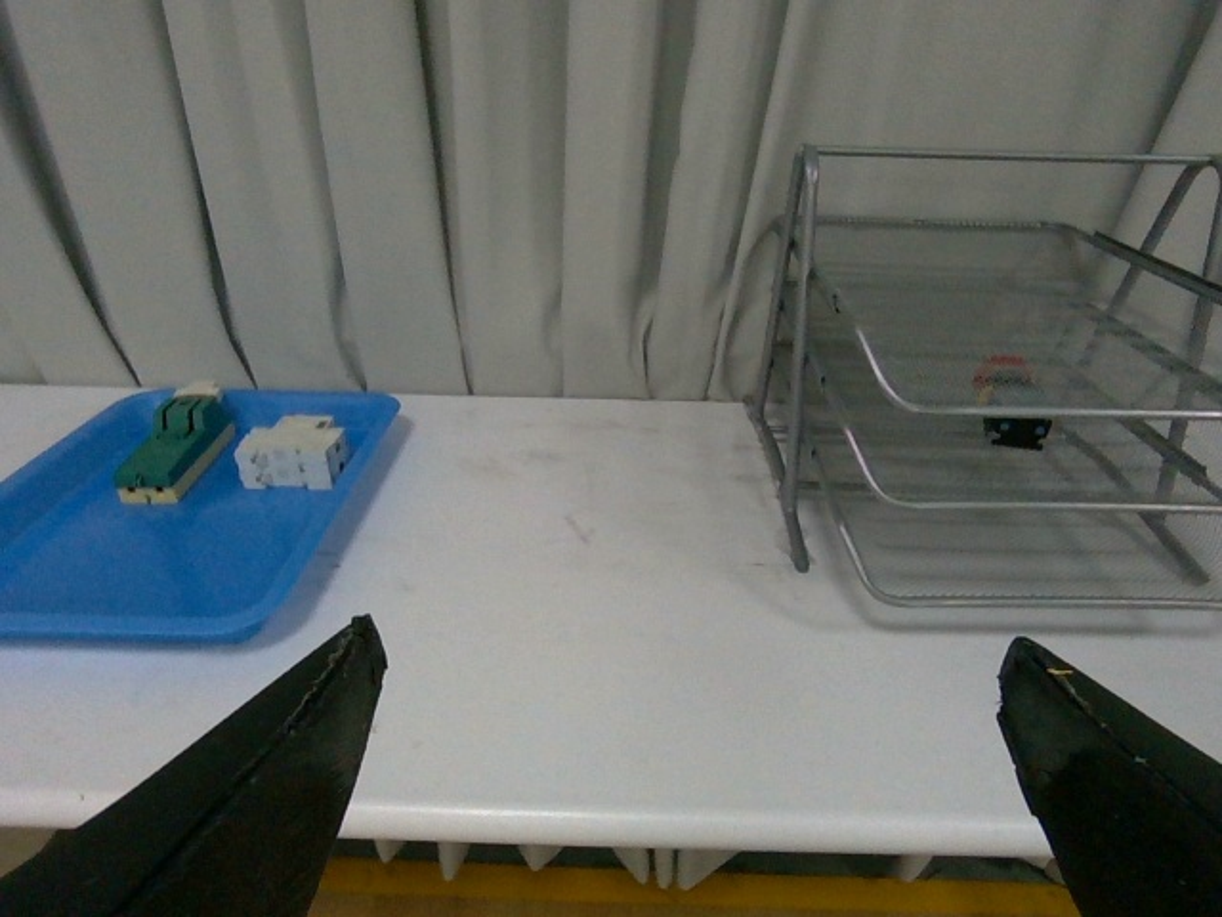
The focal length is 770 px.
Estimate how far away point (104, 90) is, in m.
0.598
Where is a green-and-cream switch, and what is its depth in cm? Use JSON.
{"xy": [174, 442], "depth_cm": 61.3}
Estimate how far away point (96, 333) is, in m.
0.722
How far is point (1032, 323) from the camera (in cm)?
70.3
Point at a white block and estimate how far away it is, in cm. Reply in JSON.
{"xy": [293, 453], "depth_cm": 59.1}
